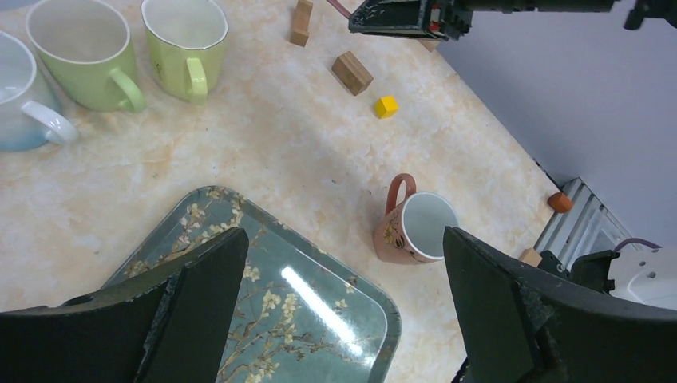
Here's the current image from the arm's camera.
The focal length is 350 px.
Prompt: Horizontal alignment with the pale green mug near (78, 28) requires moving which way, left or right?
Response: Relative to the gripper, the pale green mug near (78, 28) is on the left.

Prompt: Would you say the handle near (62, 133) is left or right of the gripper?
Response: For alignment with the handle near (62, 133), the direction of travel is left.

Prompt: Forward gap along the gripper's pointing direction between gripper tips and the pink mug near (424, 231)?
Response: Measured along the approach axis, the fingertips are short of the pink mug near (424, 231) by 167 millimeters.

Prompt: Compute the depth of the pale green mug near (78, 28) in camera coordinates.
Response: The pale green mug near (78, 28) appears at a camera distance of 356 millimeters.

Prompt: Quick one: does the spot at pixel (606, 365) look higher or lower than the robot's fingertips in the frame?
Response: In the frame, the spot at pixel (606, 365) appears lower than the robot's fingertips.

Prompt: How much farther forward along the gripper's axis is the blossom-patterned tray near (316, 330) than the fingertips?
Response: The along-axis distance from the fingertips to the blossom-patterned tray works out to 54 millimeters.

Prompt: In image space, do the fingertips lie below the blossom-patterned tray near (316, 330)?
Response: No.

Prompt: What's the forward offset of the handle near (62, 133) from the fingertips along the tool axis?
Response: The handle near (62, 133) lies ahead of the gripper tips, along the gripper axis, by 164 millimeters.

